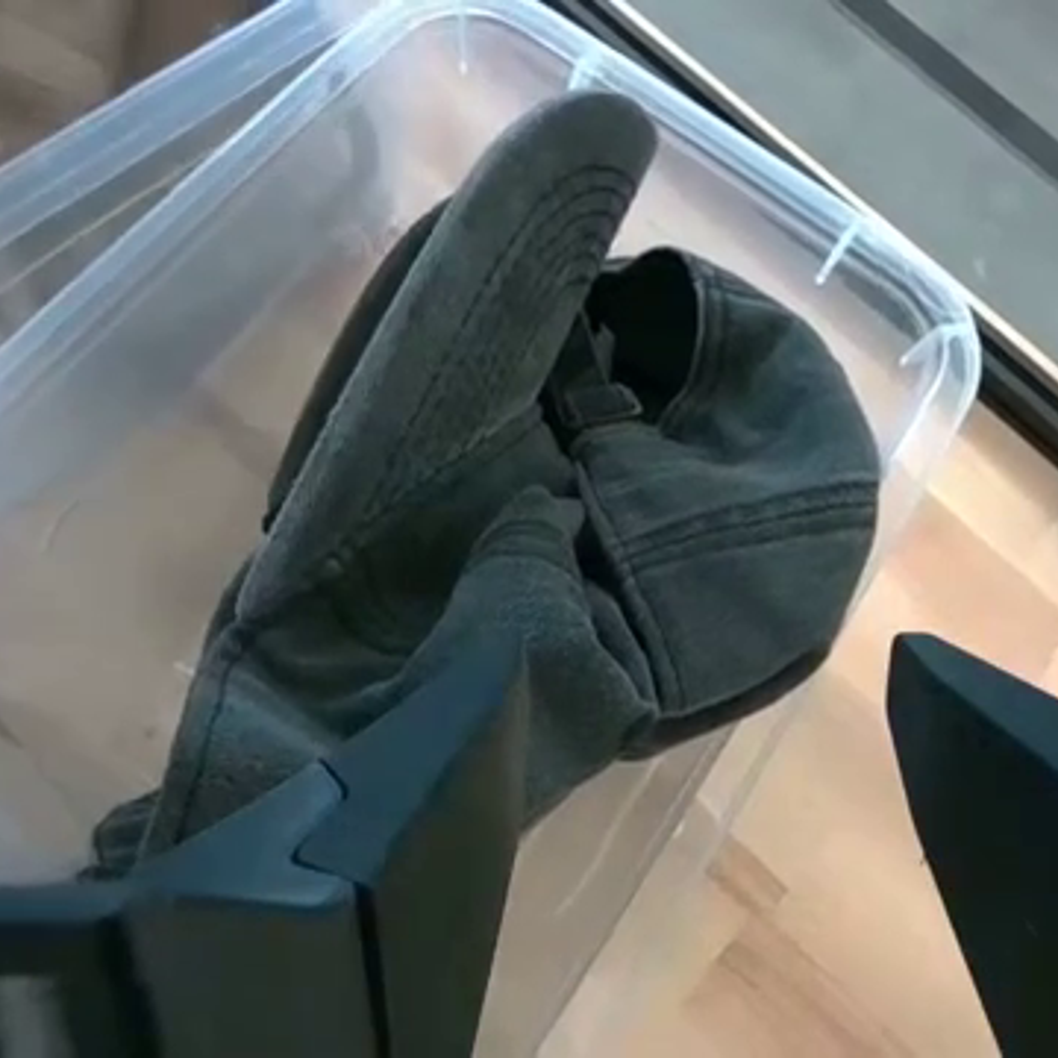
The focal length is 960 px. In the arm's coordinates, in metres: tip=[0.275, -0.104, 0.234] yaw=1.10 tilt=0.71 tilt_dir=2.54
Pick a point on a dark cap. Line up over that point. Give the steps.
Dark cap: at (556, 559)
Where the gripper would land: (660, 754)
Offset right in the image ≈ -0.019 m
Offset up in the image ≈ 0.032 m
Image right, in the arm's axes = (cos(yaw), sin(yaw)) = (cos(1.10), sin(1.10)) = (0.454, 0.891)
Image up, in the arm's axes = (-sin(yaw), cos(yaw)) = (-0.891, 0.454)
Move = offset right * image right + offset up * image up = -0.019 * (0.454, 0.891) + 0.032 * (-0.891, 0.454) = (-0.037, -0.002) m
Target = tip + move = (0.275, -0.104) + (-0.037, -0.002) = (0.238, -0.106) m
Distance to move = sqrt((-0.037)^2 + (-0.002)^2) = 0.037 m
Lined up already (within 0.02 m)? 0.037 >= 0.02, so no
